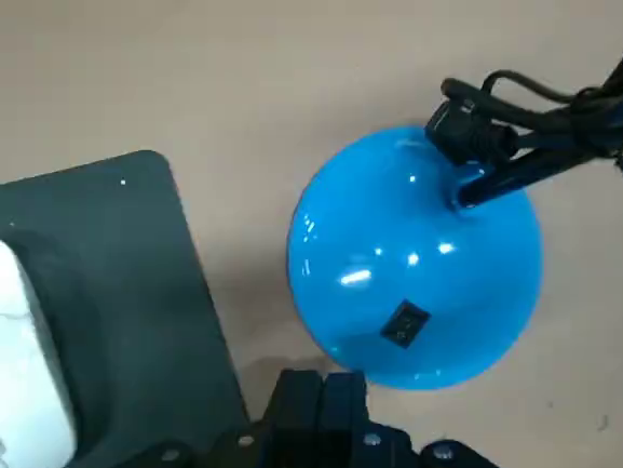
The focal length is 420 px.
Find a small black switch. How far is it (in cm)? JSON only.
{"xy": [406, 324], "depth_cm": 19.0}
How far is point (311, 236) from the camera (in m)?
0.21
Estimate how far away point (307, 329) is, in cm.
21.7
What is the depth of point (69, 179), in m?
0.20
